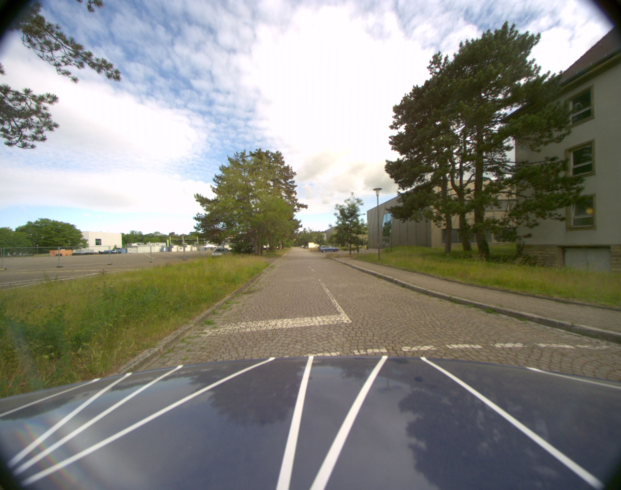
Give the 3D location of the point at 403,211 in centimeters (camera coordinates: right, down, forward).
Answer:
(844, -333, 2014)

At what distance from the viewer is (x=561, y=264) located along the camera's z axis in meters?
15.8

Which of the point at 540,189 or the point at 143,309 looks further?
the point at 540,189

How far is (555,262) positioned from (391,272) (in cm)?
1408

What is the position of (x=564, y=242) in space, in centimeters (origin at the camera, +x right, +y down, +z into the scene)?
(1789, -32, 1544)

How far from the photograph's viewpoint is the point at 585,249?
47.4 feet

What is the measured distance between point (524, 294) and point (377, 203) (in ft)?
35.6

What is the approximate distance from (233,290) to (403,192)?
18619mm

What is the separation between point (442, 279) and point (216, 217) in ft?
112

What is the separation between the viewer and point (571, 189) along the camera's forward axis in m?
14.9

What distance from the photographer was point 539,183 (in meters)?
12.2

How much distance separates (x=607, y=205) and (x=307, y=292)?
19.4 metres

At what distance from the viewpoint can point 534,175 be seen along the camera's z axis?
11.9 meters

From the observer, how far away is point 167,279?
8876 mm

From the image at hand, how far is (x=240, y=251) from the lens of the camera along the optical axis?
3165cm

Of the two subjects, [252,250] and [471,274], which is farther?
[252,250]

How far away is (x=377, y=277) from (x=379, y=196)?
7404 millimetres

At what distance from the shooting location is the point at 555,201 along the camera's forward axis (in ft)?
37.6

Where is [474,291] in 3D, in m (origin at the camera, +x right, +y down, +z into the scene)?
(5.30, 1.41, 7.07)

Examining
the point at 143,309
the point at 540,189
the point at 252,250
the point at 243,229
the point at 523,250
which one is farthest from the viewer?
the point at 252,250

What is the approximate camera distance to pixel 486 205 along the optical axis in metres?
13.0

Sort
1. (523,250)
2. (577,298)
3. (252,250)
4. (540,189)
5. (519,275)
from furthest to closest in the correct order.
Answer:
(252,250) > (523,250) > (540,189) > (519,275) > (577,298)

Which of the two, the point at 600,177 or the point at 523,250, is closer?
the point at 600,177
